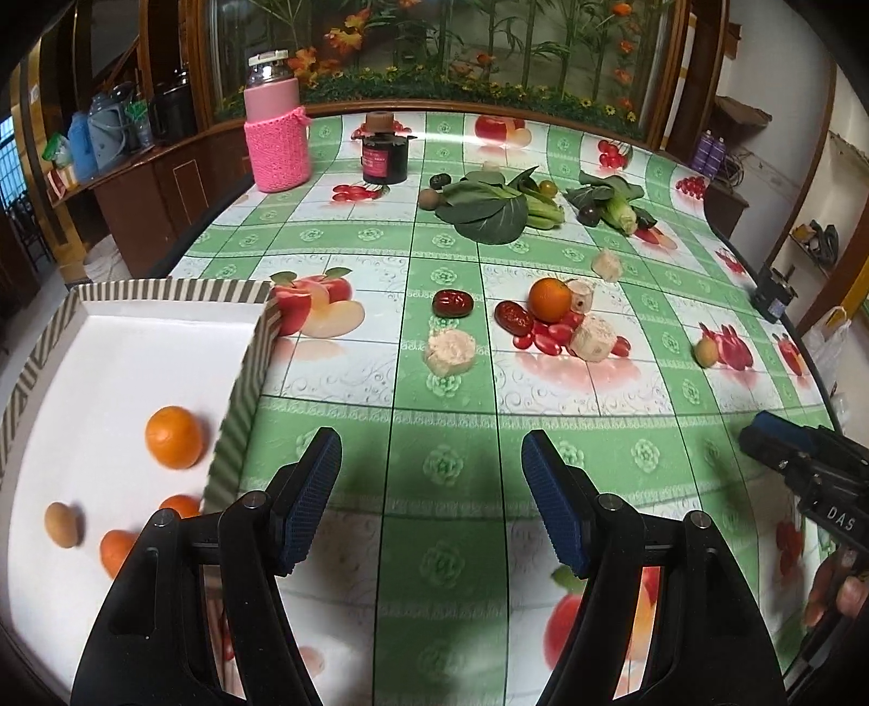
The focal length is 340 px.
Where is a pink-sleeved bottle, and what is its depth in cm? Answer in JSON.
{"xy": [276, 123], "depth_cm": 28.5}
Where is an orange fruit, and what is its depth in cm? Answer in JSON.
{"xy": [173, 432], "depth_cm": 12.7}
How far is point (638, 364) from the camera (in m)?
0.214
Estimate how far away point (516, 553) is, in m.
0.134
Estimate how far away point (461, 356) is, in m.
0.191
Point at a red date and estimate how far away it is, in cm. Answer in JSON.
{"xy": [451, 302], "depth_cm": 21.6}
